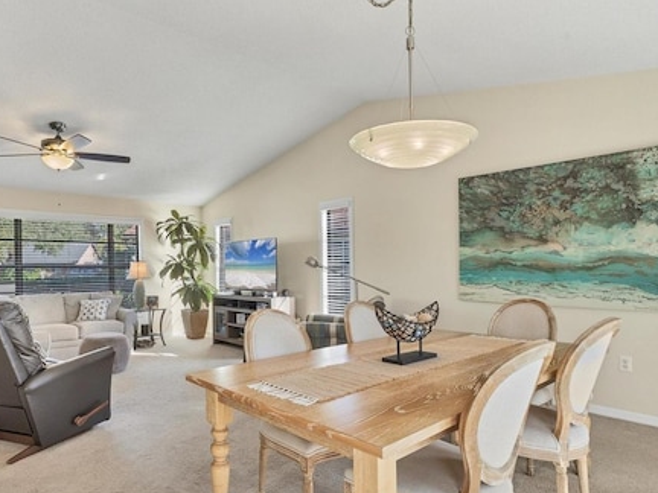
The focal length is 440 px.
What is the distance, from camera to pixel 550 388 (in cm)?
274

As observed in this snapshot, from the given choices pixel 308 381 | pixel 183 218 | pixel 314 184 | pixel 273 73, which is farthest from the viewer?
pixel 183 218

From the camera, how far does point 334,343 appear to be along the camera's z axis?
4164mm

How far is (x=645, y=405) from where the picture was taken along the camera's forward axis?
358 cm

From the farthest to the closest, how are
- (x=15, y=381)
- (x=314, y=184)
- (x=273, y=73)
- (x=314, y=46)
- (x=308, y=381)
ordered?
(x=314, y=184)
(x=273, y=73)
(x=314, y=46)
(x=15, y=381)
(x=308, y=381)

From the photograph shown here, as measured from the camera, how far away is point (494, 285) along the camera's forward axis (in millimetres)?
4256

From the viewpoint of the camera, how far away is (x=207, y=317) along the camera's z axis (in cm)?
714

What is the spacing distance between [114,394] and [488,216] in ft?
12.5

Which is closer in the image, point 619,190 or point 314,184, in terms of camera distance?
point 619,190

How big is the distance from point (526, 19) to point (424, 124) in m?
1.51

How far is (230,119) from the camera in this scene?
4969 mm

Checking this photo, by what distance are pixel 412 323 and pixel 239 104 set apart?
11.3ft

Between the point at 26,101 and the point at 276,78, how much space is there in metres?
2.31

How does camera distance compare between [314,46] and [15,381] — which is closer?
[15,381]

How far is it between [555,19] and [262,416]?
295 centimetres

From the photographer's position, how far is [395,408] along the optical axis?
150 cm

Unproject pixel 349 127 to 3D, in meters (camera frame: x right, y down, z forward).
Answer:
(0.21, -1.41, 5.46)

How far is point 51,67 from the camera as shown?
3.49 meters

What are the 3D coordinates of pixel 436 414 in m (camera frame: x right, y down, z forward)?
(0.33, 0.54, 1.44)

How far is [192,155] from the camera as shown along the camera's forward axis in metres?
5.70

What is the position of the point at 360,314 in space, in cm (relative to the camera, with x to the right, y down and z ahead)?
(20, 47, 308)

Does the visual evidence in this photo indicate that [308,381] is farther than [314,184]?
No

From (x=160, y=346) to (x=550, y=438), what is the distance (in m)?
5.64
